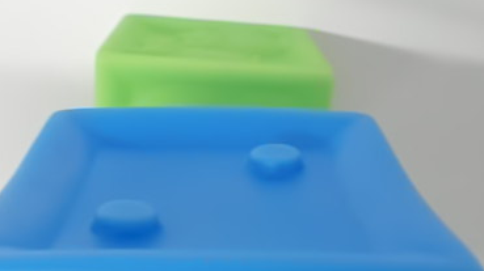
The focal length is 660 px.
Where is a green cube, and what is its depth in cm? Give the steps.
Position in the image: (158, 62)
Opposite edges: (97, 60), (328, 63)
Span in pixels = sqrt((328 - 97)^2 + (63 - 60)^2) = 231 px
Actual span: about 5.2 cm
Distance from the camera = focal length * actual span / span in pixels = 660 * 5.2 / 231 = 14.9 cm
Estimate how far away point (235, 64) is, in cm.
14.4
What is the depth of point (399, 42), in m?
0.191
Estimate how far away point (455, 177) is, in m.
0.202
